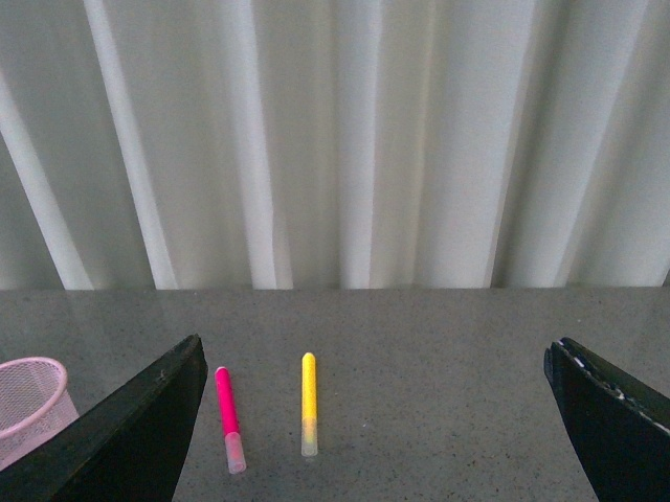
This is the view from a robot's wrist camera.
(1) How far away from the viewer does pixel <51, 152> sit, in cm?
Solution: Its depth is about 54.3 cm.
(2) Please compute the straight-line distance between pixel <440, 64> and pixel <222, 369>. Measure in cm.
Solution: Approximately 46.7 cm.
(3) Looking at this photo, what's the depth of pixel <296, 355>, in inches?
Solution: 20.6 in from the camera.
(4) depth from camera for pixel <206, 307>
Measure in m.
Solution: Somewhere near 0.612 m.
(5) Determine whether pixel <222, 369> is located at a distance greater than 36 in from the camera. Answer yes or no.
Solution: No.
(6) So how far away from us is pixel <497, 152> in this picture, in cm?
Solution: That's 55.4 cm.
